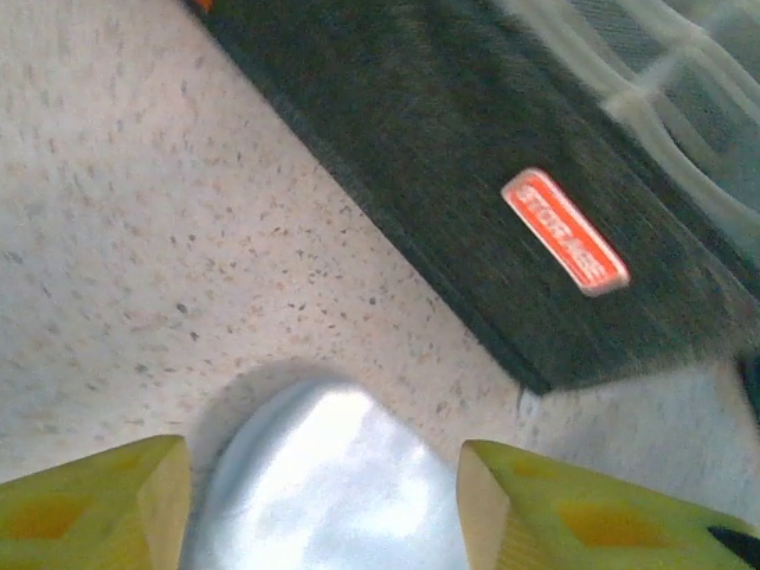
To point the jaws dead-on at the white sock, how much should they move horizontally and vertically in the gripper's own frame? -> Left 2 mm / down 93 mm
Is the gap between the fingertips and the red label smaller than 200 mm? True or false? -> True
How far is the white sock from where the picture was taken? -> 191 mm
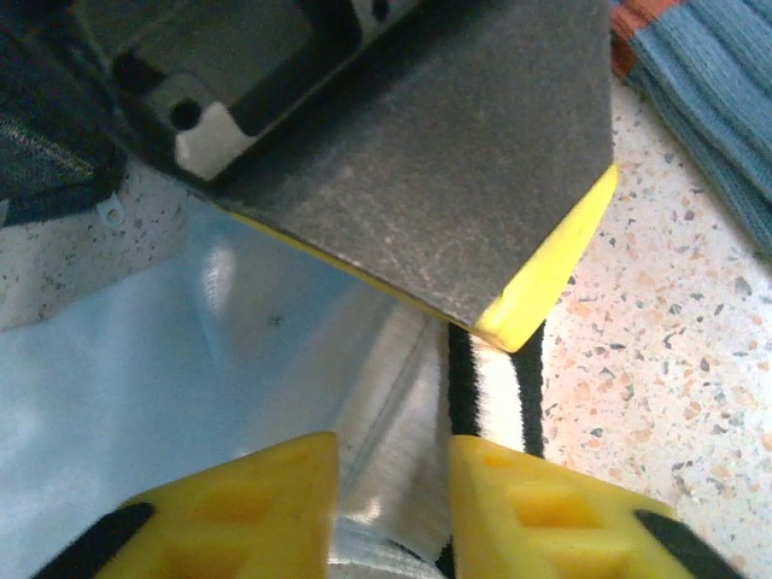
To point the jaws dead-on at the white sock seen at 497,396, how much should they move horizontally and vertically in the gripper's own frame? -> Right 24 mm / up 2 mm
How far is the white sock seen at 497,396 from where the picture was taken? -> 107 mm
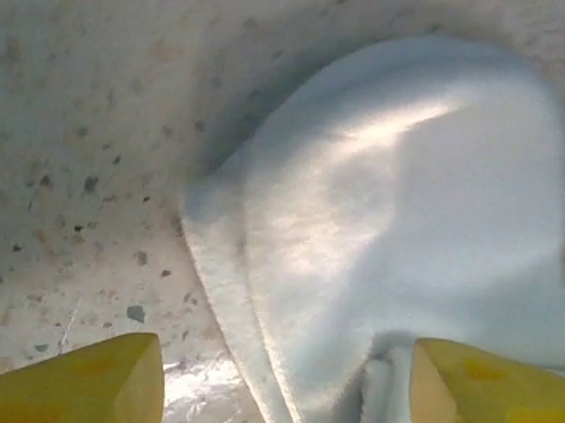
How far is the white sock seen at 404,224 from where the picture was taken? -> 137 mm
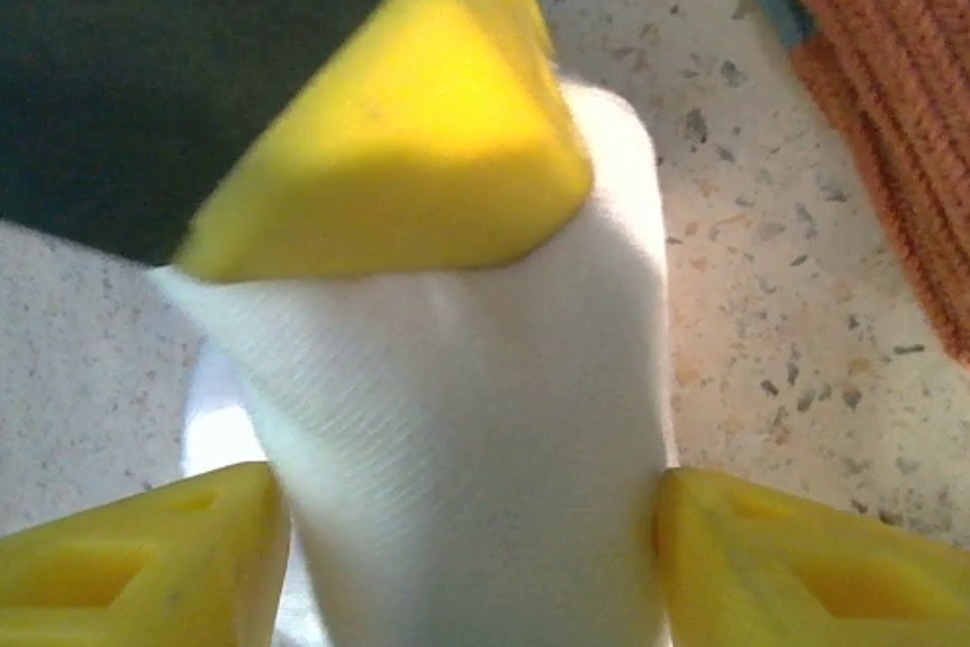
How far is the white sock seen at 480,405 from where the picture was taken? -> 77 mm
